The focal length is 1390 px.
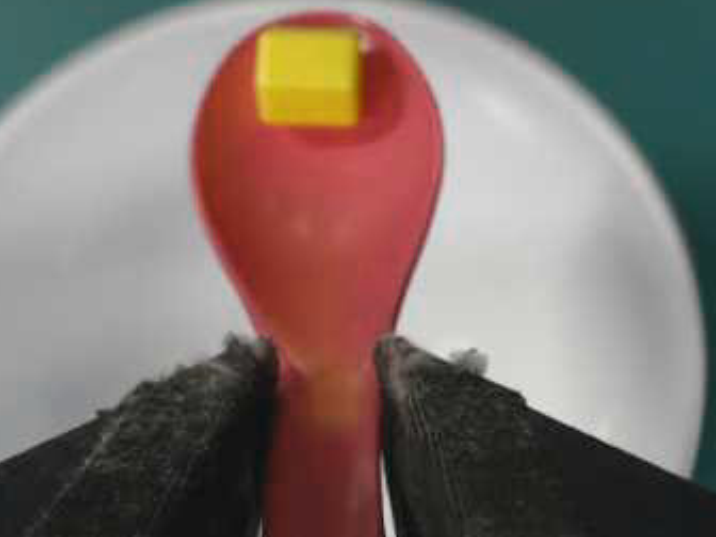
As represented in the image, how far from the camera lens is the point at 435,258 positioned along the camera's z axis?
0.32 metres

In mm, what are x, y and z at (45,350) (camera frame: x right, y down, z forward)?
(-67, 18, 296)

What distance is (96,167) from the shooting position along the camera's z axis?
29.5 centimetres

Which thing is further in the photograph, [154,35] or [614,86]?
[614,86]

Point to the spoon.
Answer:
(314, 220)

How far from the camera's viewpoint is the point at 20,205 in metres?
0.29

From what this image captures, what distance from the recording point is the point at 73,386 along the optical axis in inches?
11.80

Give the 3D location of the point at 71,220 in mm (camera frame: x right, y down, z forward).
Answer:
(-61, -10, 297)

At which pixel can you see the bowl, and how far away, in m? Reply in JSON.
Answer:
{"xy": [58, 293], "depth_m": 0.299}

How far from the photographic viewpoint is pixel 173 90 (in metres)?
0.29

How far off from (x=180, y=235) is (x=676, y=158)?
4.78 inches

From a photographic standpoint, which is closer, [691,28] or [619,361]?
[619,361]

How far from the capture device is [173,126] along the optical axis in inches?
11.77

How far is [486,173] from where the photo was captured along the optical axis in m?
0.30

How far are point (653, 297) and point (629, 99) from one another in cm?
9.4

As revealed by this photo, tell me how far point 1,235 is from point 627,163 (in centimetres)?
12.7

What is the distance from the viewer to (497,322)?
1.006 feet

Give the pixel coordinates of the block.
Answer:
(310, 77)

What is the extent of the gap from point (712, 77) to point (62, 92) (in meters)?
0.16
